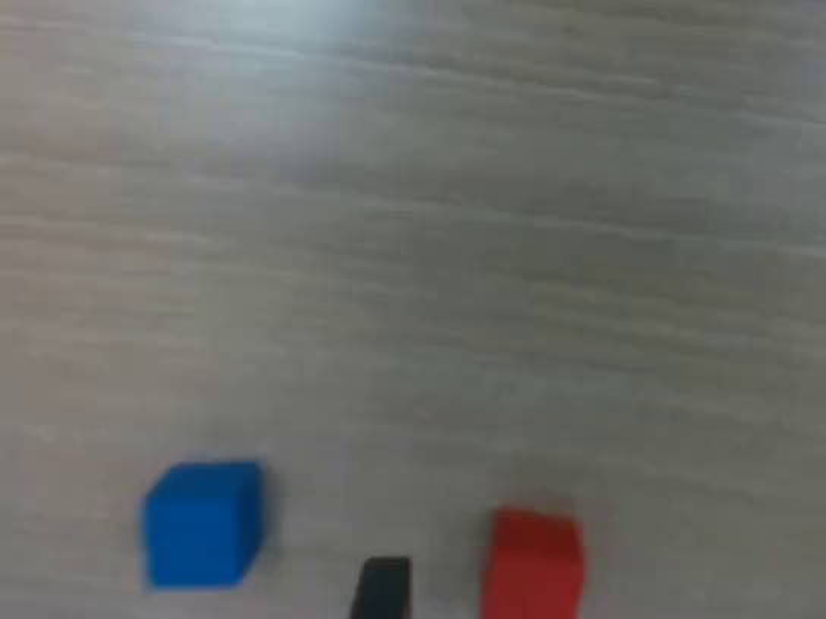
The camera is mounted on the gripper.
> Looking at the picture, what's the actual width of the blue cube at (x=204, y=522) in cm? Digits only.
3.7
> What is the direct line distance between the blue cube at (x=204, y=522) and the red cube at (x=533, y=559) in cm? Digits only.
8.8
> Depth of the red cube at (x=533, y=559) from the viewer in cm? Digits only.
24.8
